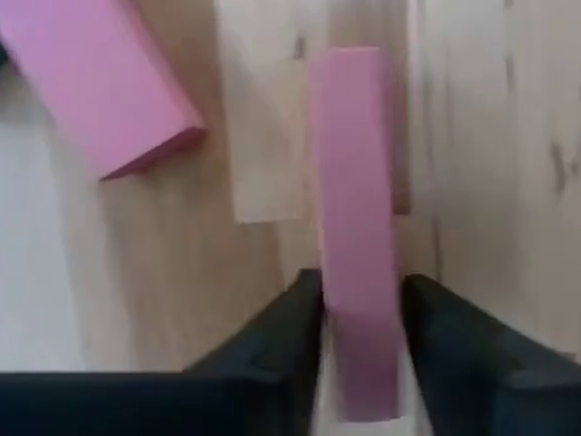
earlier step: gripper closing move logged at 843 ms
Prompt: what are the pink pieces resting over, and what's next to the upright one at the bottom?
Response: They're over a light wooden surface, and the upright one has dark gripper fingers on either side of its lower part.

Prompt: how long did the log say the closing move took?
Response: 843 ms

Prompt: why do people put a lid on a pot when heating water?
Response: It traps heat and steam, so the water boils sooner.

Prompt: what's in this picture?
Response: Two pink blocks on a light wood surface, with dark gripper fingers reaching in from the bottom edge.

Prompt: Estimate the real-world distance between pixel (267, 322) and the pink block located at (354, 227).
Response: The distance is about 23 mm.

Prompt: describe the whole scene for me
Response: The view looks down at a pale wooden surface with visible planks and grain. A long pink block runs down the middle between two dark gripper fingers, and another pink block sits at an angle in the upper left. The image is fairly blurry.

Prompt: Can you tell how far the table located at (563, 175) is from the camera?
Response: The camera is 90 mm from the table located at (563, 175).

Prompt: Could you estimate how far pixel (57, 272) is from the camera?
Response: 104 mm, roughly.

